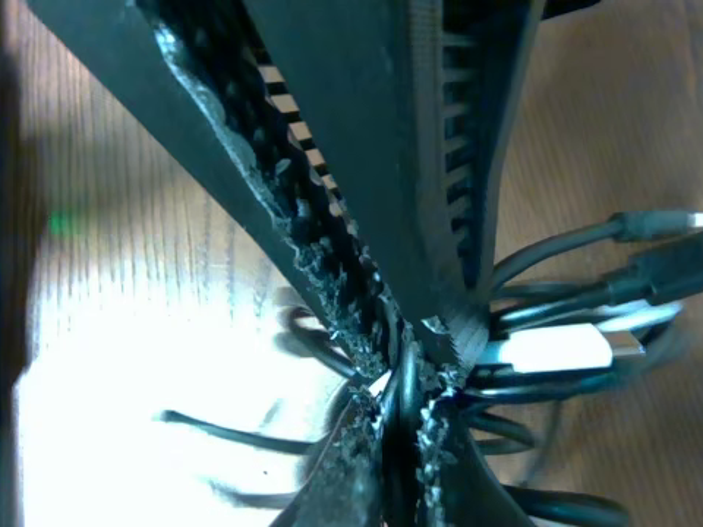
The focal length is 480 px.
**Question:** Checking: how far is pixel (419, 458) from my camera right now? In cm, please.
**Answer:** Estimated at 7.1 cm.

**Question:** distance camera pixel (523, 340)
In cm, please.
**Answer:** Maybe 10.7 cm.

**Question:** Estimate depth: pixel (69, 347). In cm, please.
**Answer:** 25.6 cm, roughly.

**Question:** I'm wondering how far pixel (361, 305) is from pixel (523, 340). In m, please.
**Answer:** Just about 0.047 m.

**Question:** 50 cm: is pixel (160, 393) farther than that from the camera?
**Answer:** Nope.

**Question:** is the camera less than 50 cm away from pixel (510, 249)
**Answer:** Yep.

